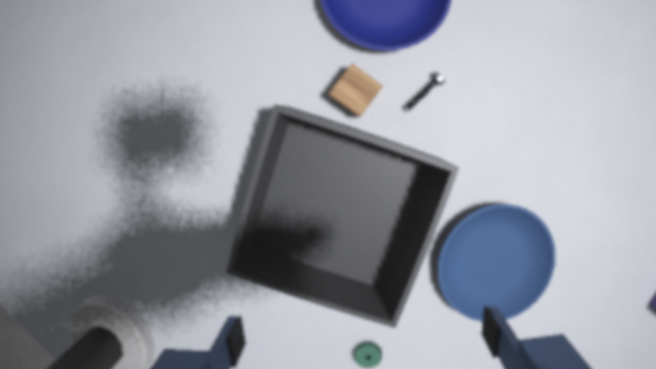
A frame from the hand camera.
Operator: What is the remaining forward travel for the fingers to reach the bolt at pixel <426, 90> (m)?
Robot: 0.203 meters
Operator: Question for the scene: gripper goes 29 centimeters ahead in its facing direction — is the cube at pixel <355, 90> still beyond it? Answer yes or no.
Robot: no
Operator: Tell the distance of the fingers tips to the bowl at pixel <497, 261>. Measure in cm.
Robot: 24.0 centimeters
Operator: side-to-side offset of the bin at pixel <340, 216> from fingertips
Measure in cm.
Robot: 1.4 centimeters left
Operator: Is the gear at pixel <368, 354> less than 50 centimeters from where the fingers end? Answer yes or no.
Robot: yes
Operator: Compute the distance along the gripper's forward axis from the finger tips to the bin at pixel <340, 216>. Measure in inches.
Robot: 8.1 inches
